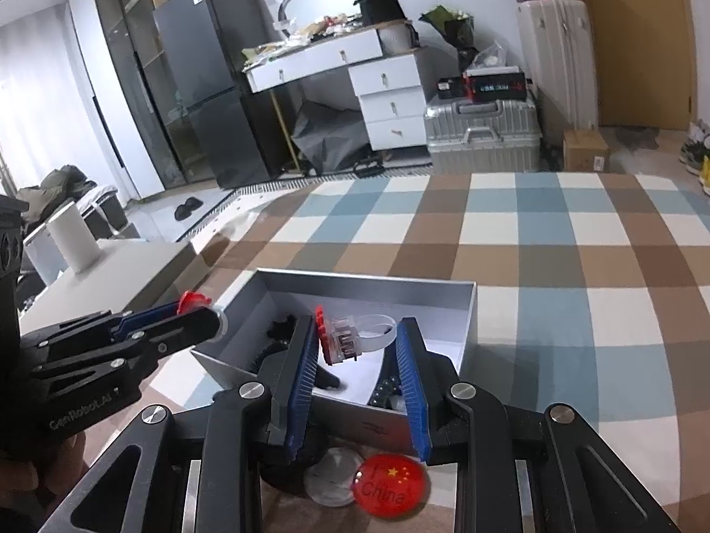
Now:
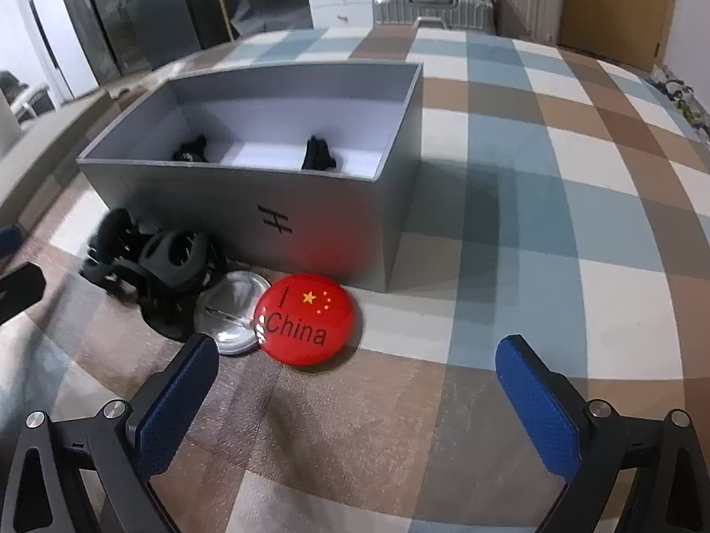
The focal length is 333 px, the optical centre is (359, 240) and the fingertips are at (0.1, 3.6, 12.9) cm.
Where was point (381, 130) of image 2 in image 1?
[450, 338]
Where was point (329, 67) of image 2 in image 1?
[401, 277]
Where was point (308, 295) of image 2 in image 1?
[392, 470]
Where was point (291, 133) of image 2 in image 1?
[369, 323]
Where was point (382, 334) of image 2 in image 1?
[445, 492]
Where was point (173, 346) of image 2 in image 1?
[286, 497]
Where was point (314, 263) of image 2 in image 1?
[397, 447]
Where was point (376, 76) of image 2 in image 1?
[441, 291]
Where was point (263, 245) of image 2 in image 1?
[358, 432]
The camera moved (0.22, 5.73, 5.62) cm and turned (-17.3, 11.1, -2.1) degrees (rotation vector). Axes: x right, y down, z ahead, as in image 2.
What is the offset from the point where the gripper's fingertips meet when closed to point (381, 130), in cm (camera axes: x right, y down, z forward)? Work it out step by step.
Match in image 1: (450, 338)
Lens distortion: too large to triangulate
Estimated depth ≈ 19.2 cm
Right of the camera ≈ 1.4 cm
Down from the camera ≈ -6.6 cm
Offset = (right, down, depth) - fingertips = (1.4, -6.6, 19.2) - (0.1, 3.6, 12.9) = (1.3, -10.2, 6.3) cm
Between the fingers? no
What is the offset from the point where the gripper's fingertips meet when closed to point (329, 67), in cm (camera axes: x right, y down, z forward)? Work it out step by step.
Match in image 1: (401, 277)
Lens distortion: too large to triangulate
Estimated depth ≈ 16.7 cm
Right of the camera ≈ -1.7 cm
Down from the camera ≈ -9.6 cm
Offset = (right, down, depth) - fingertips = (-1.7, -9.6, 16.7) - (0.1, 3.6, 12.9) = (-1.8, -13.2, 3.8) cm
Between the fingers? no
